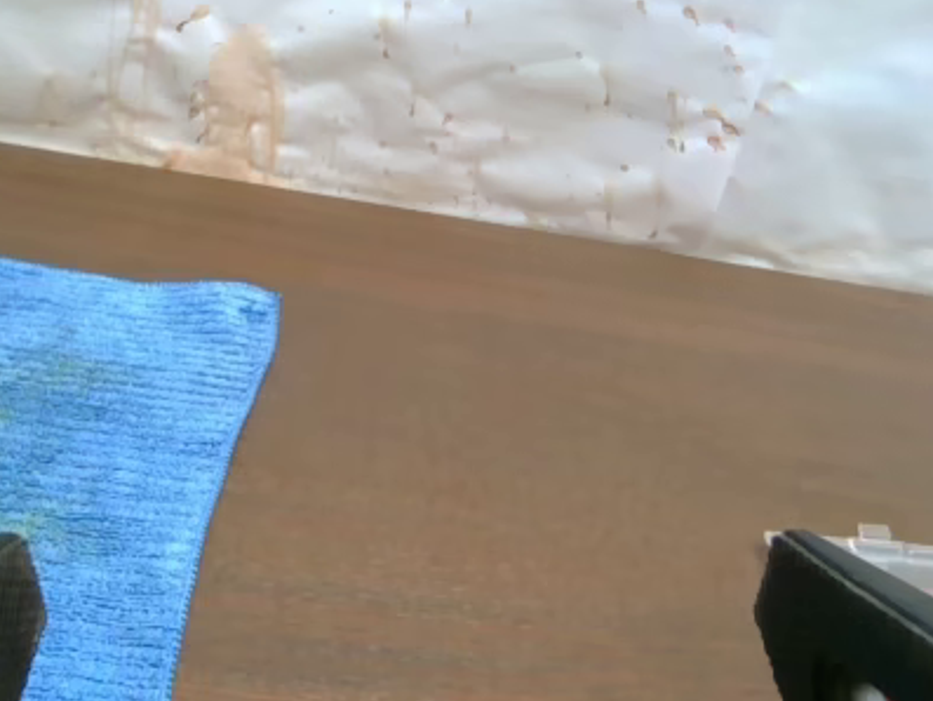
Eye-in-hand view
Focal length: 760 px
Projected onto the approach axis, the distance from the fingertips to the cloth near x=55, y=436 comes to 20 cm.
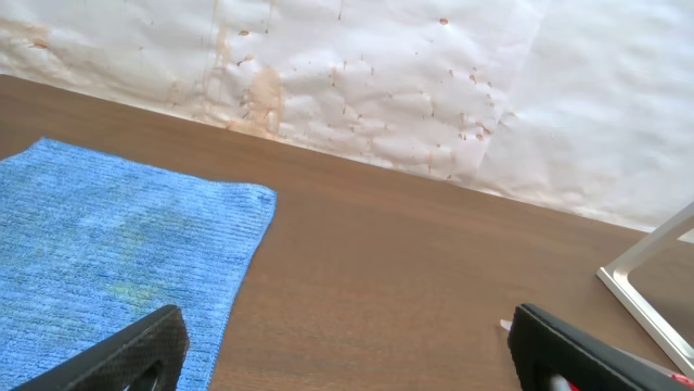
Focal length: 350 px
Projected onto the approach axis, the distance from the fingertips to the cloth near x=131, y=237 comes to 20 cm.
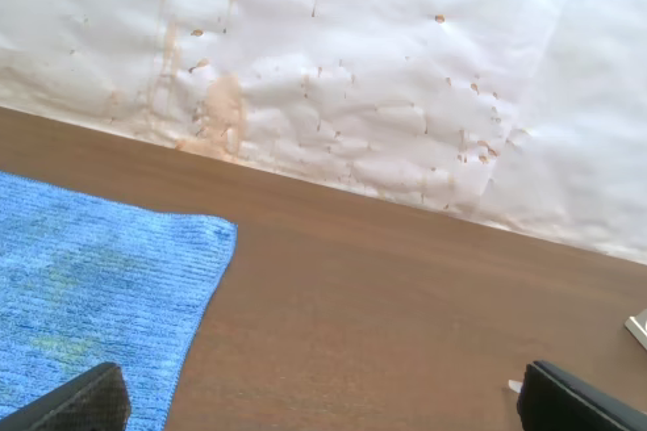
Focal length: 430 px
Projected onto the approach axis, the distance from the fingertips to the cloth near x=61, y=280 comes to 20 cm.
